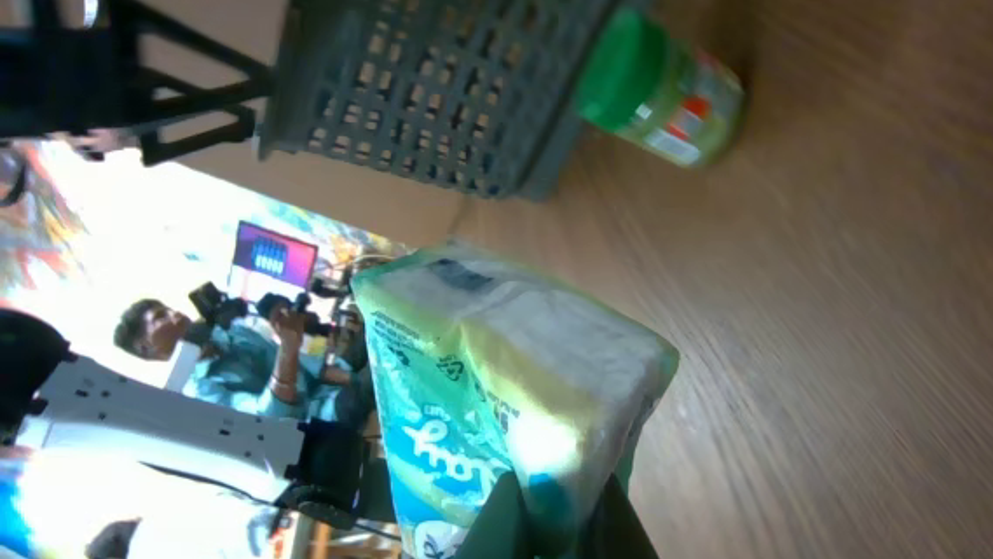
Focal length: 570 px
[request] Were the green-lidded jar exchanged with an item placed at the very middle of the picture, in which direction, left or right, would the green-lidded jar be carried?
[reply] left
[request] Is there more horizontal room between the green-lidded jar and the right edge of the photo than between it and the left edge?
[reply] no
